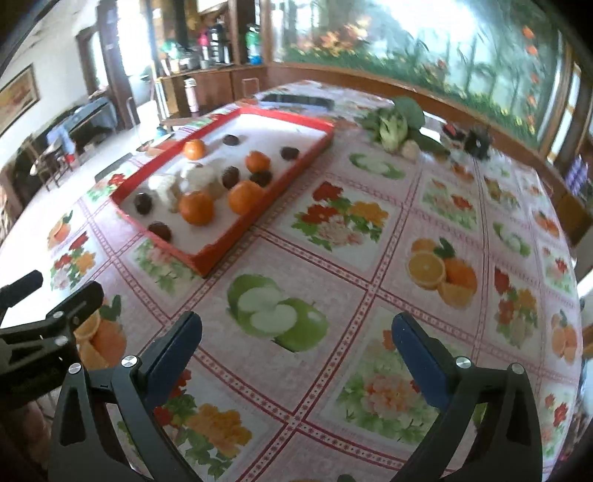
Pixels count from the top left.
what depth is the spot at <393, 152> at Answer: It's roughly 0.322 m from the lens.
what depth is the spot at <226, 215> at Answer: It's roughly 0.231 m from the lens.
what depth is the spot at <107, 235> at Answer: It's roughly 0.216 m from the lens.
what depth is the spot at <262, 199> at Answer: It's roughly 0.212 m from the lens.
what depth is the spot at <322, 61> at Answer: It's roughly 0.995 m from the lens.
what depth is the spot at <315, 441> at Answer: It's roughly 0.109 m from the lens.
